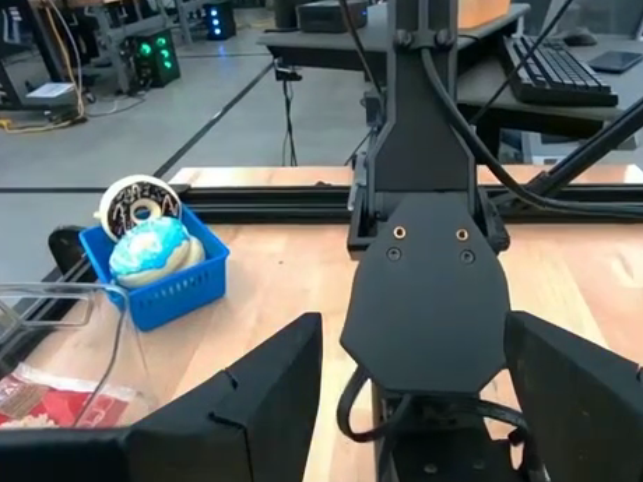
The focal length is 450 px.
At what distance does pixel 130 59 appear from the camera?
165.88 inches

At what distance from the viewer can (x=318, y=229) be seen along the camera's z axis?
576 millimetres

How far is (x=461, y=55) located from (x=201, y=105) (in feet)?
10.73

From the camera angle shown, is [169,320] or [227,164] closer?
[169,320]

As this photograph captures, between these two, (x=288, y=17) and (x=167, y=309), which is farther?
(x=288, y=17)

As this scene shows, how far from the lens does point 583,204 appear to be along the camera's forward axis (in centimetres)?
51.6

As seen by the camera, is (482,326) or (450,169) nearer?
(482,326)

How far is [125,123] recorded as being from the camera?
141.89 inches

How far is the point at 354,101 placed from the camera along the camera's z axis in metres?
3.60

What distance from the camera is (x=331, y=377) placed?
1.245 ft

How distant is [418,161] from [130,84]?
4611mm

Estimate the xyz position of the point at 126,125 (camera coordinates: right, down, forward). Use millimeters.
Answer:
(-1449, -870, 3571)

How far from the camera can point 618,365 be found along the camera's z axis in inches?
2.72

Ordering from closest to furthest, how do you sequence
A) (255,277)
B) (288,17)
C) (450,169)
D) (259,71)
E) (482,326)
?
(482,326) < (450,169) < (255,277) < (288,17) < (259,71)

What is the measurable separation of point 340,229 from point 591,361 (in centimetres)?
50.1

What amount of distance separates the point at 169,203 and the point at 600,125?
65.1 centimetres

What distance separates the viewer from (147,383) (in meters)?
0.38

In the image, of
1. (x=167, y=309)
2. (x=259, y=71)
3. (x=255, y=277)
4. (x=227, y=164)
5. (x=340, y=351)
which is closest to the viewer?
(x=340, y=351)

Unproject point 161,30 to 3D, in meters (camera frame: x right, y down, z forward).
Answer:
(-1.471, -1.962, 4.390)

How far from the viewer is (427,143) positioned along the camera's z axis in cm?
20.8

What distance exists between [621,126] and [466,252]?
0.43 meters

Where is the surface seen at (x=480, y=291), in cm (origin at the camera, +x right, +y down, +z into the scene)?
(5.9, 1.9, 16.2)
